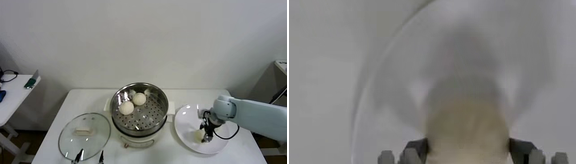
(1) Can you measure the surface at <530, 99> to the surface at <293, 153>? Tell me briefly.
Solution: Looks like 8.8 in.
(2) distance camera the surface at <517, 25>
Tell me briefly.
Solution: I'd say 8.9 in.
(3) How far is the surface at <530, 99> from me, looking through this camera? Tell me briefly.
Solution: Depth: 9.4 in.
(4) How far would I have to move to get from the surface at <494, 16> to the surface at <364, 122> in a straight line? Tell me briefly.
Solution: Straight line: 5.7 in.
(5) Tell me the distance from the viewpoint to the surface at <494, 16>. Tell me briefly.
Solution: I'd say 8.9 in.
